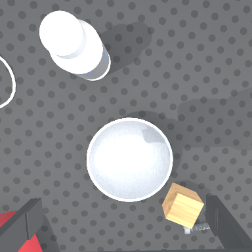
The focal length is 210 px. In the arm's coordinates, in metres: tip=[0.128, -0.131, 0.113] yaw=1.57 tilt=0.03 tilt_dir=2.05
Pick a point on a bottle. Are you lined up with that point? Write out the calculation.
Bottle: pixel (75, 45)
Where the gripper would land: (129, 151)
Offset right in the image: about -0.035 m
Offset up in the image: about 0.104 m
Image right, in the arm's axes = (cos(yaw), sin(yaw)) = (cos(1.57), sin(1.57)) = (0.001, 1.000)
Image up, in the arm's axes = (-sin(yaw), cos(yaw)) = (-1.000, 0.001)
Move = offset right * image right + offset up * image up = -0.035 * (0.001, 1.000) + 0.104 * (-1.000, 0.001) = (-0.104, -0.035) m
Target = tip + move = (0.128, -0.131) + (-0.104, -0.035) = (0.024, -0.166) m
Length of the move = sqrt((-0.104)^2 + (-0.035)^2) = 0.110 m
Lined up (within 0.02 m)? 0.110 >= 0.02, so no
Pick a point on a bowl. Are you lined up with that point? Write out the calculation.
Bowl: pixel (129, 159)
Where the gripper would land: (129, 151)
Offset right in the image: about 0.000 m
Offset up in the image: about -0.011 m
Image right, in the arm's axes = (cos(yaw), sin(yaw)) = (cos(1.57), sin(1.57)) = (0.001, 1.000)
Image up, in the arm's axes = (-sin(yaw), cos(yaw)) = (-1.000, 0.001)
Move = offset right * image right + offset up * image up = 0.000 * (0.001, 1.000) + (-0.011) * (-1.000, 0.001) = (0.011, 0.000) m
Target = tip + move = (0.128, -0.131) + (0.011, 0.000) = (0.139, -0.131) m
Length of the move = sqrt(0.011^2 + 0.000^2) = 0.011 m
Lined up (within 0.02 m)? 0.011 < 0.02, so yes
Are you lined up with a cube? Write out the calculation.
Cube: pixel (182, 205)
Where the gripper would land: (129, 151)
Offset right in the image: about 0.062 m
Offset up in the image: about -0.059 m
Image right, in the arm's axes = (cos(yaw), sin(yaw)) = (cos(1.57), sin(1.57)) = (0.001, 1.000)
Image up, in the arm's axes = (-sin(yaw), cos(yaw)) = (-1.000, 0.001)
Move = offset right * image right + offset up * image up = 0.062 * (0.001, 1.000) + (-0.059) * (-1.000, 0.001) = (0.059, 0.062) m
Target = tip + move = (0.128, -0.131) + (0.059, 0.062) = (0.187, -0.069) m
Length of the move = sqrt(0.059^2 + 0.062^2) = 0.086 m
Lined up (within 0.02 m)? 0.086 >= 0.02, so no
